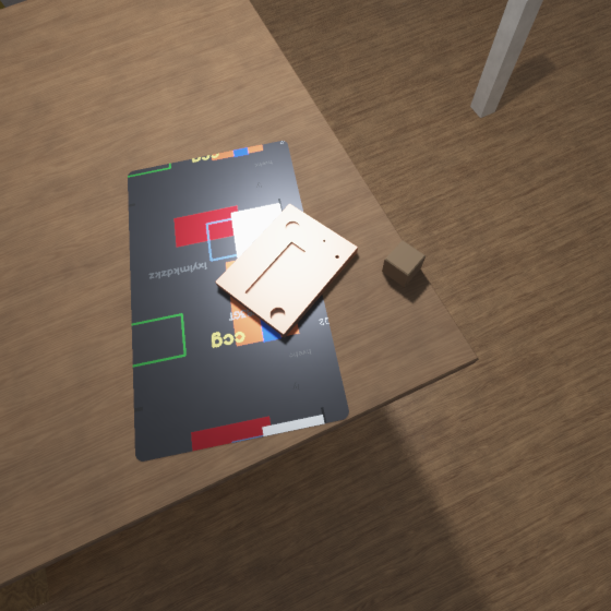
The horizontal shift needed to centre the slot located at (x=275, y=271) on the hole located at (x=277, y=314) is 6 centimeters.
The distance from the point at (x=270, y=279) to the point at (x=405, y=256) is 17 centimeters.
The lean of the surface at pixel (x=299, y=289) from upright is 90 degrees.
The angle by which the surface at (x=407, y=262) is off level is 0 degrees.
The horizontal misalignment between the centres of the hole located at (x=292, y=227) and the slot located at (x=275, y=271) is 7 centimeters.
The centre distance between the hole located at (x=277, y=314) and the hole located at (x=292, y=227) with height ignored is 13 centimeters.
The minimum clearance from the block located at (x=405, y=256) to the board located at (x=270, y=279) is 4 centimeters.
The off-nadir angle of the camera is 23 degrees.
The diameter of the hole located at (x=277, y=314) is 2 centimeters.
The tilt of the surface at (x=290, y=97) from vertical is 90 degrees.
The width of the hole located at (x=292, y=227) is 2 centimeters.
